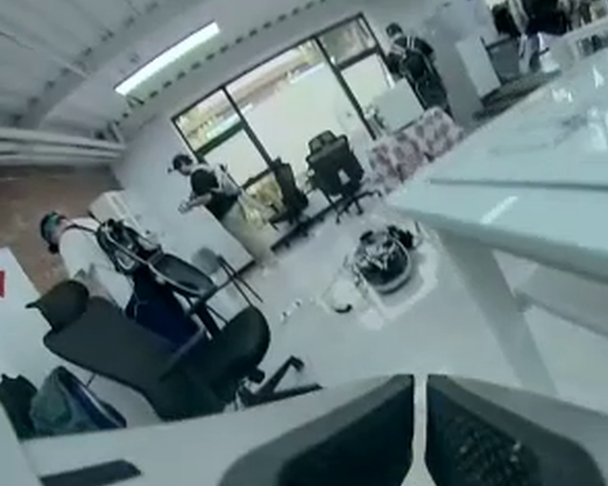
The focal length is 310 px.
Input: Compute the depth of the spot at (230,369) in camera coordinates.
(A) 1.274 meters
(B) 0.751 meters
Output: A
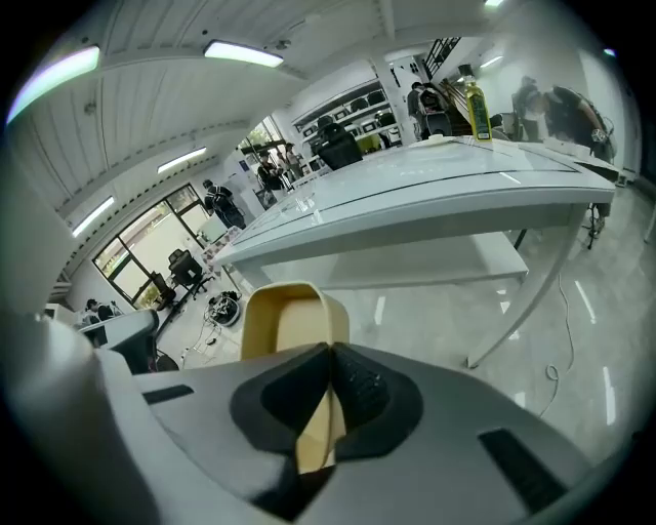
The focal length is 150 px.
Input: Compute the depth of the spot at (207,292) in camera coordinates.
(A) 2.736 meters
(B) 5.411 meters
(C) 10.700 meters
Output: A
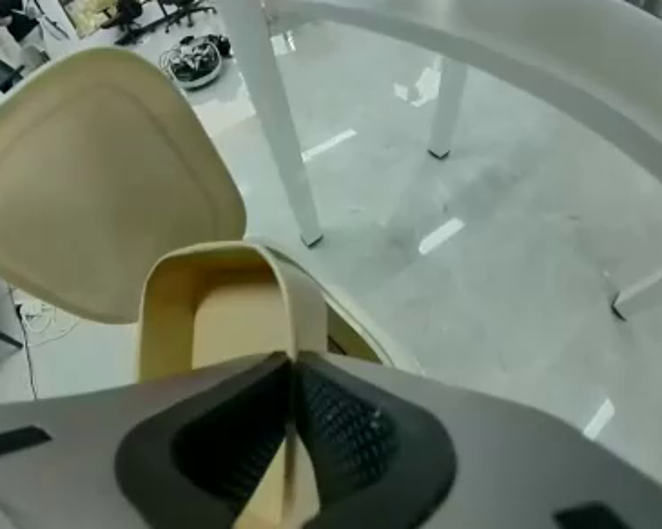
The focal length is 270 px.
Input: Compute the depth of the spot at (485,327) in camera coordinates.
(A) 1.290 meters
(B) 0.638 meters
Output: B
